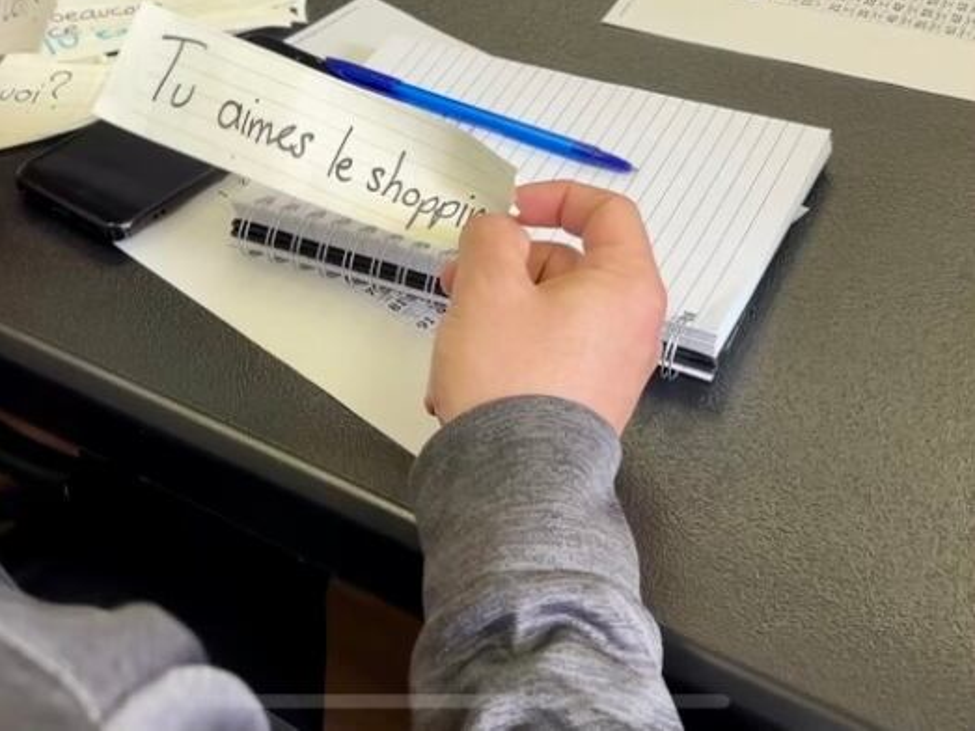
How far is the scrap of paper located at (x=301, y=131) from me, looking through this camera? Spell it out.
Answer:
seventy-two centimetres
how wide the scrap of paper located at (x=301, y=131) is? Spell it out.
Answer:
four centimetres
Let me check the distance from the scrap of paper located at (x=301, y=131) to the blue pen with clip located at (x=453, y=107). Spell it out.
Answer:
eight centimetres
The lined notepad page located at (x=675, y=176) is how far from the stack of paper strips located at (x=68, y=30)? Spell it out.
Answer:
twenty-five centimetres
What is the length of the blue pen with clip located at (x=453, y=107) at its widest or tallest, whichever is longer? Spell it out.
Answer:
fourteen centimetres
